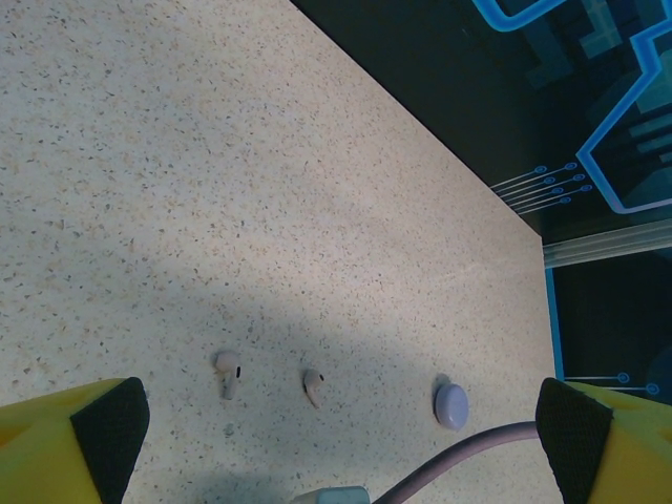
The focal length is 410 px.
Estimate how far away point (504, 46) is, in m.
0.465
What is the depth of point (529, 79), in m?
0.500
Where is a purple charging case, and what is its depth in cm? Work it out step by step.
Pixel: (450, 404)
Endpoints: (452, 383), (452, 429)
Size in pixels = 429 - 383 = 46 px
Real size ≈ 4.8 cm
Depth = focal length × real size / size in pixels = 410 × 4.8 / 46 = 42.8 cm
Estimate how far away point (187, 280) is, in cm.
28.5
